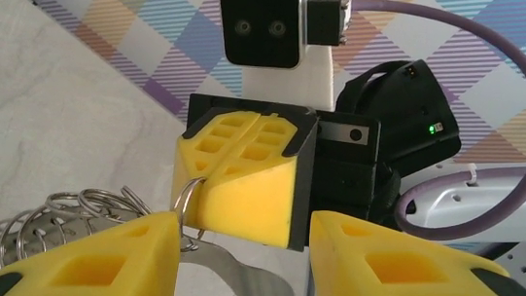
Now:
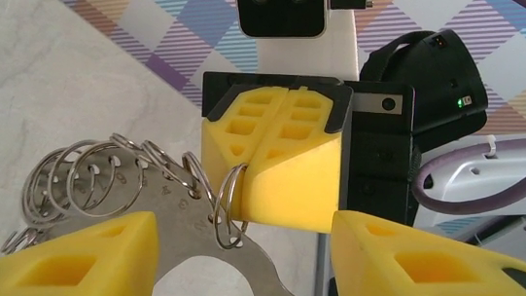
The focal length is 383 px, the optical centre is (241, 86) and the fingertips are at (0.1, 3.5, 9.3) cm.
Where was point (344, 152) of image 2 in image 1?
[301, 175]
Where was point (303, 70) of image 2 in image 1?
[281, 98]
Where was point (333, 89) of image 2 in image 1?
[300, 117]
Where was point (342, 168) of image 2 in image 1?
[297, 190]
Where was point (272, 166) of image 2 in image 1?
[227, 181]
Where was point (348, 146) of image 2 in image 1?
[309, 170]
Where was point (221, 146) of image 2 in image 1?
[188, 161]
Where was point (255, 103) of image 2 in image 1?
[228, 125]
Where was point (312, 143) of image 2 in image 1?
[267, 164]
